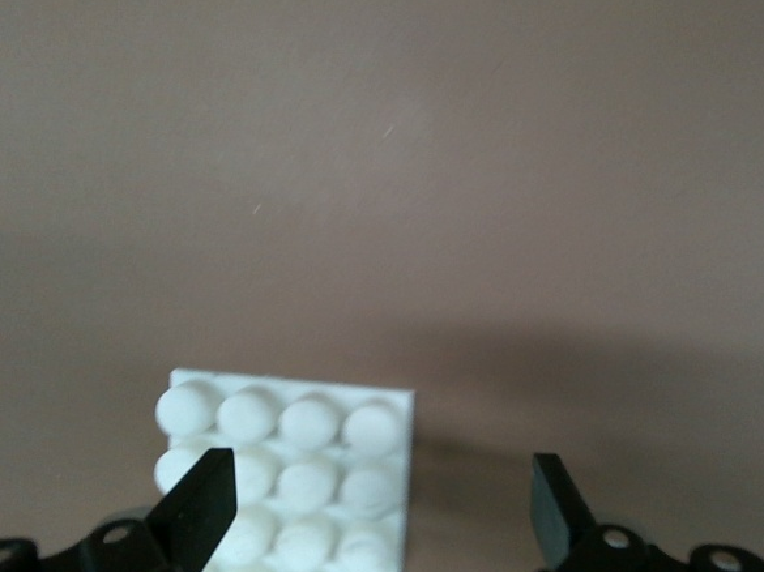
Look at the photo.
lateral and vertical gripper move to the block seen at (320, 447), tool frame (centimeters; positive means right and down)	(-3.8, 3.2)
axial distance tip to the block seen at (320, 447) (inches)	3.1
